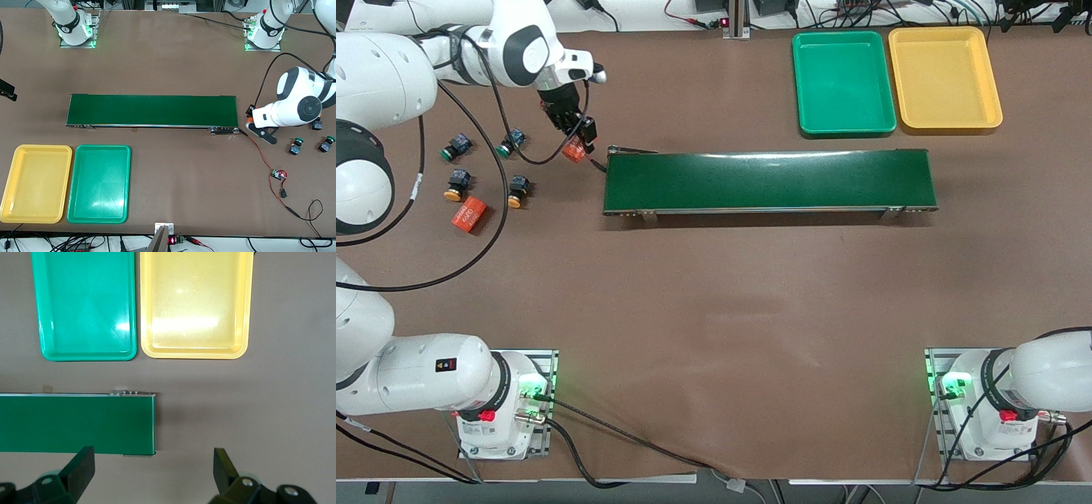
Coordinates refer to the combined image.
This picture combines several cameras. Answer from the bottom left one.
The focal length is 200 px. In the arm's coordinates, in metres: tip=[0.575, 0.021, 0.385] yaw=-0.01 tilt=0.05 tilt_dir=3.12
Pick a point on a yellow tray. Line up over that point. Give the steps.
Yellow tray: pixel (196, 304)
Going straight down, the gripper lands at: (170, 384)
Error right in the picture ≈ 0.066 m
Error up in the picture ≈ 0.207 m
Picture right, in the arm's axes = (cos(yaw), sin(yaw)) = (cos(-0.01), sin(-0.01)) = (1.000, -0.010)
Picture up, in the arm's axes = (-sin(yaw), cos(yaw)) = (0.010, 1.000)
Move = error right · picture right + error up · picture up = 0.066 · (1.000, -0.010) + 0.207 · (0.010, 1.000) = (0.068, 0.206) m
New position = tip + move = (0.575, 0.021) + (0.068, 0.206) = (0.643, 0.227) m
Distance to move = √(0.068² + 0.206²) = 0.217 m
Lined up before moving (within 0.02 m)? 0.217 ≥ 0.02, so no
